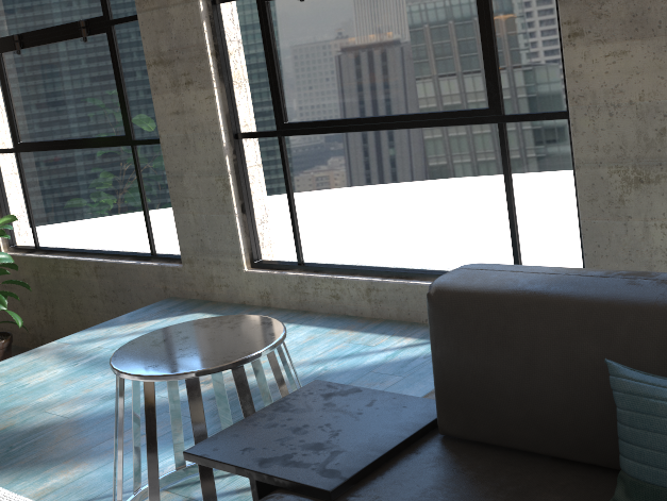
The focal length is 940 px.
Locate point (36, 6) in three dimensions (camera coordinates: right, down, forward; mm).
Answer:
(-1649, -1354, 5218)

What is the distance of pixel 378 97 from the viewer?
3.82 metres

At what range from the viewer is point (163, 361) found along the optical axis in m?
2.32

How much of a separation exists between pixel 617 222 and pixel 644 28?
0.66m

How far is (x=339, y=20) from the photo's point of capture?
3844mm

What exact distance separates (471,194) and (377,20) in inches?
31.1

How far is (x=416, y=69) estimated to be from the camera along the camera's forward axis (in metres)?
3.66

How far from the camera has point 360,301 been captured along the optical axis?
4082mm

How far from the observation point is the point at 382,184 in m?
3.92

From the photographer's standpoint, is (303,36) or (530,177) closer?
(530,177)

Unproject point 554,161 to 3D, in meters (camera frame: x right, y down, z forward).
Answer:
(0.80, -0.32, 3.37)

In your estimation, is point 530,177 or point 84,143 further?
point 84,143

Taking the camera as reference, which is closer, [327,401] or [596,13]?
[327,401]

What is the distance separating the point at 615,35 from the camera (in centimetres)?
303

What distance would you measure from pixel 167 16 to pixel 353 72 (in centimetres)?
109

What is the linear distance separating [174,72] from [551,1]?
77.9 inches

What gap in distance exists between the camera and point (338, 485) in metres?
1.74

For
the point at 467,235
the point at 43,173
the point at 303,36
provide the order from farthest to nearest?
1. the point at 43,173
2. the point at 303,36
3. the point at 467,235

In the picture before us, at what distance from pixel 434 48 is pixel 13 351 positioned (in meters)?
3.75

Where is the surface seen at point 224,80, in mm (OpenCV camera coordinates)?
(-503, -789, 4354)

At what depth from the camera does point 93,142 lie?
17.0ft

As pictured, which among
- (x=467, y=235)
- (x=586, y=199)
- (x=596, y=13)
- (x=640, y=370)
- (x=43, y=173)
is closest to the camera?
(x=640, y=370)

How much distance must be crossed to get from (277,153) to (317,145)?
257 mm
